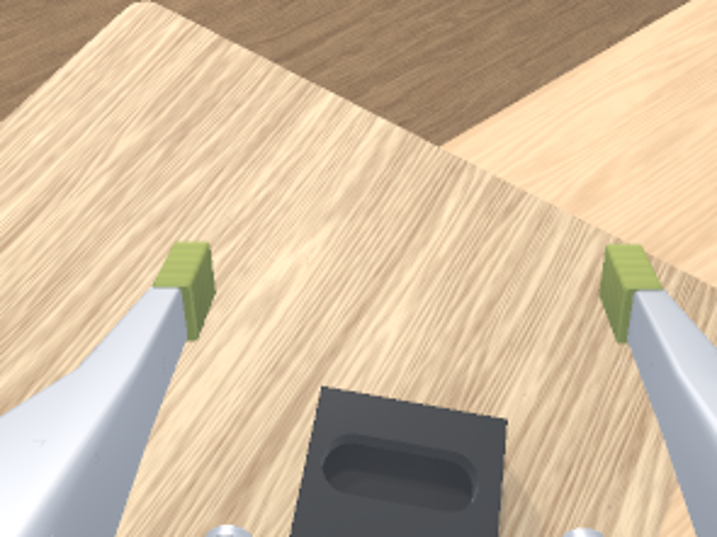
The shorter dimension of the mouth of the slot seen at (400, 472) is 3 cm.
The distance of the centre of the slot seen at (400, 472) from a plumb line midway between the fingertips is 2 cm.
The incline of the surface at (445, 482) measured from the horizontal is 0 deg.
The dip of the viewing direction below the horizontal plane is 63 deg.
